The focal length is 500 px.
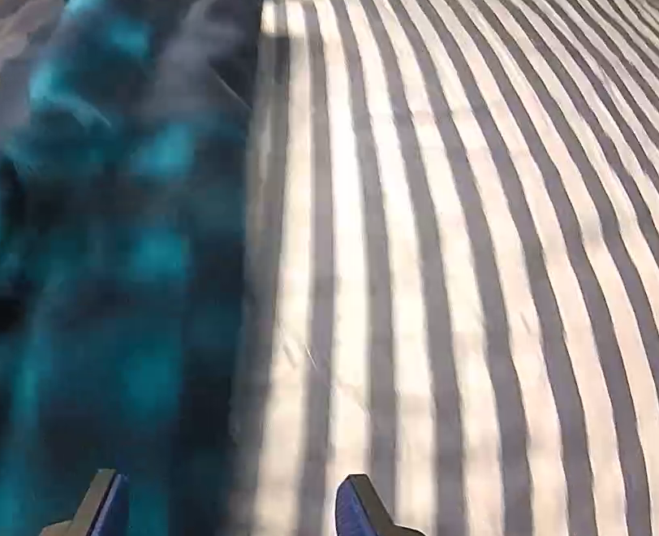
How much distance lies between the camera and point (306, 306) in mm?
200

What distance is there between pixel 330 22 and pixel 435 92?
0.417 feet

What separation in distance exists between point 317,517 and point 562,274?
13.5 centimetres

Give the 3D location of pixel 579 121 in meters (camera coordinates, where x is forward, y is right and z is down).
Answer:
(0.252, 0.146, -0.086)

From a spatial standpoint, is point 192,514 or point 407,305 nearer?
point 192,514

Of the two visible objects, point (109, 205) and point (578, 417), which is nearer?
point (578, 417)

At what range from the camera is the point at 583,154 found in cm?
23.5

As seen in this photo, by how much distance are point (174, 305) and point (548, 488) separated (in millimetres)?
146

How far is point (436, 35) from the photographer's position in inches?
12.65

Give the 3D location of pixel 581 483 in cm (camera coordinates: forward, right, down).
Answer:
(14.3, 9.0, 6.7)

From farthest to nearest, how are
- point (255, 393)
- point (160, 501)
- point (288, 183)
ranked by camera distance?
point (288, 183) → point (255, 393) → point (160, 501)

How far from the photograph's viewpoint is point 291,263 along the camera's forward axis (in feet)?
0.703

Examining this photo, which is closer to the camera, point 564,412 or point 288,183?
point 564,412

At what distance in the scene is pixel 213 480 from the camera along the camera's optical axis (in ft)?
0.504

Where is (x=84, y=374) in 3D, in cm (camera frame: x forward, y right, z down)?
(15.5, -8.4, 3.6)

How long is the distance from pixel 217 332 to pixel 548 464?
12.8 cm

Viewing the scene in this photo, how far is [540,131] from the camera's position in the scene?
24.8cm

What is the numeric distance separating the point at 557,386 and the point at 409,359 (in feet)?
0.188

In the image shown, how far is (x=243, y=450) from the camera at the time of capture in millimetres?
166

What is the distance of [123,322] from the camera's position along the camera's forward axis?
0.168 m

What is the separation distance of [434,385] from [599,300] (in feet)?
0.264

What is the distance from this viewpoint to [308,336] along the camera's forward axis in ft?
0.629

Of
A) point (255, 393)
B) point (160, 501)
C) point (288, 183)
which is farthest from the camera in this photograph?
point (288, 183)
